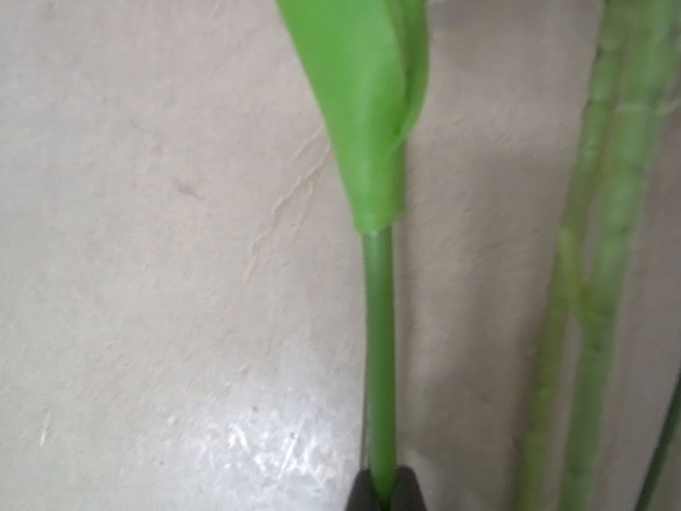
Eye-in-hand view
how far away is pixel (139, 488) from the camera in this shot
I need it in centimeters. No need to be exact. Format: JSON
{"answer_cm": 14}
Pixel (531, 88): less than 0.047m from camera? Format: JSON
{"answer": false}
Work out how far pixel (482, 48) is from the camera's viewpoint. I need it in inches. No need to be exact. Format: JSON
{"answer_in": 4}
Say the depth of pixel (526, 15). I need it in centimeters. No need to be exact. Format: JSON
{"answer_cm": 10}
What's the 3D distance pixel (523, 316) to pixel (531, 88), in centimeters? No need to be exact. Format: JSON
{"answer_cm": 5}
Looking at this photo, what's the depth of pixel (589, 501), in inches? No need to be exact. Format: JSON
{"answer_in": 4}
